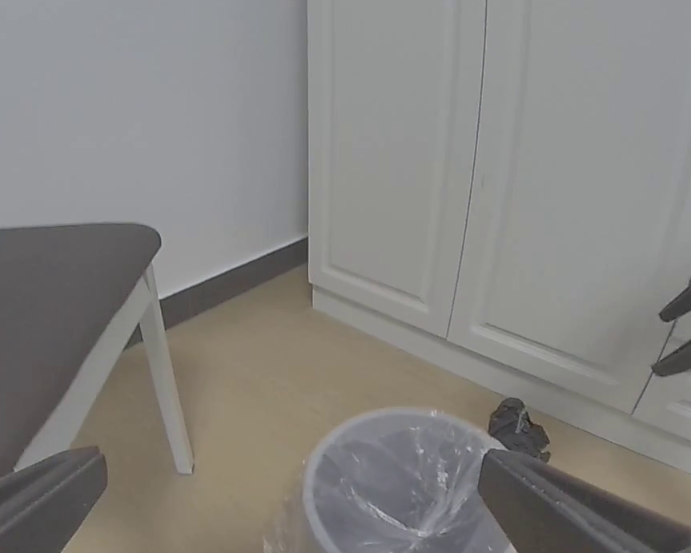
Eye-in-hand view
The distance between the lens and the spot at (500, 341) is 0.813 m.
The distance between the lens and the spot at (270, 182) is 1.150 m.
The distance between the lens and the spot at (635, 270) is 0.614 m.
